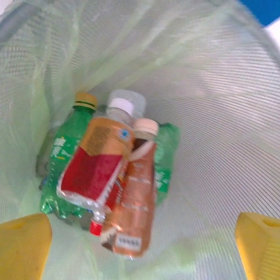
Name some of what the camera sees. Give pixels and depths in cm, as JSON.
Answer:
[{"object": "bin", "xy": [243, 99], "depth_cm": 22.7}, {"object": "red-orange labelled bottle", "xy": [96, 170], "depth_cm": 22.9}]

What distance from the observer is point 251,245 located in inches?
3.25

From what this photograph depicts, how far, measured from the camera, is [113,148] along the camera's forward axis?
0.241 metres

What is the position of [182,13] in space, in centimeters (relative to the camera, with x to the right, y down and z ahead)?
(3.5, -10.5, 18.9)

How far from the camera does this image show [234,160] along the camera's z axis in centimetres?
24.6

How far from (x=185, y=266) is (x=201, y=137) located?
14.8 cm

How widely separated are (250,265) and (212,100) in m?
0.198

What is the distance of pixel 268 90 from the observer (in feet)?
0.682

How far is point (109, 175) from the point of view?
0.765 feet

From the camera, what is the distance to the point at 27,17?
0.415 feet

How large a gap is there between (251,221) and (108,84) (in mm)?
238

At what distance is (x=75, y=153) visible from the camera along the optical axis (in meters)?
0.241

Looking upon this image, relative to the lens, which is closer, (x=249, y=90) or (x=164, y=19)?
(x=164, y=19)

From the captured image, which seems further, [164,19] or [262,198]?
[262,198]

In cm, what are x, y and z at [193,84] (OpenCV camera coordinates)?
(6.1, -6.3, 26.1)

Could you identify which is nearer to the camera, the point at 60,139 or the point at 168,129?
the point at 60,139

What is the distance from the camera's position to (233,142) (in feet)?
0.807

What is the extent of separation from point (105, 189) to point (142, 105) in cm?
13.2
